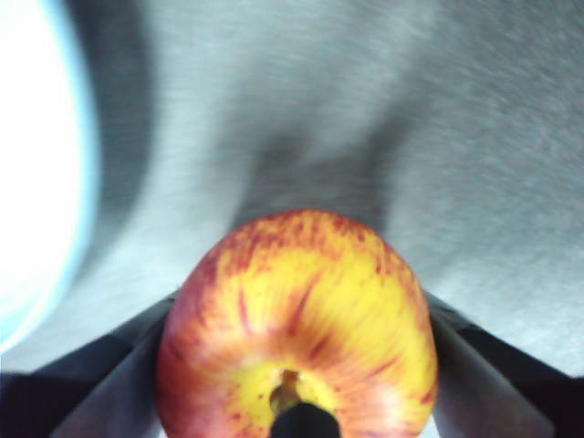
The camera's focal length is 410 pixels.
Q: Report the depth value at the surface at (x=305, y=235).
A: 3.5 in.
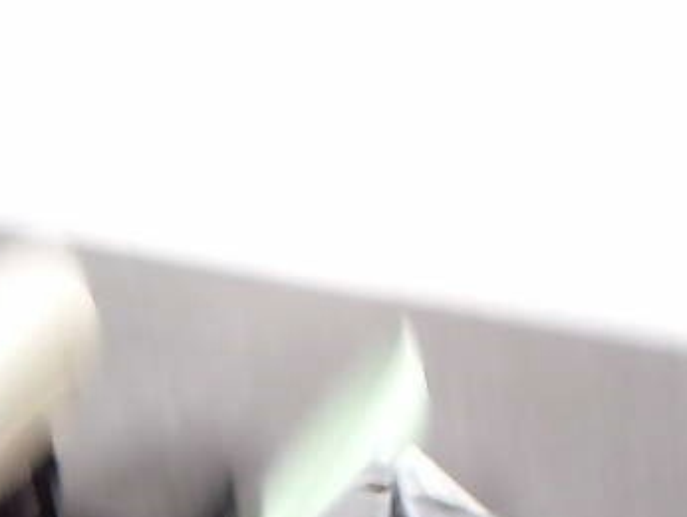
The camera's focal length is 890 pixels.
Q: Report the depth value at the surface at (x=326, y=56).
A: 29.8 in.
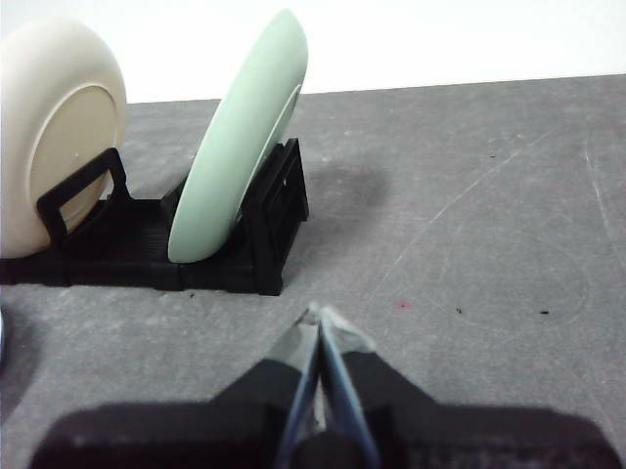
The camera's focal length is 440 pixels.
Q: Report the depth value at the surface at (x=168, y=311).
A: 12.9 in.
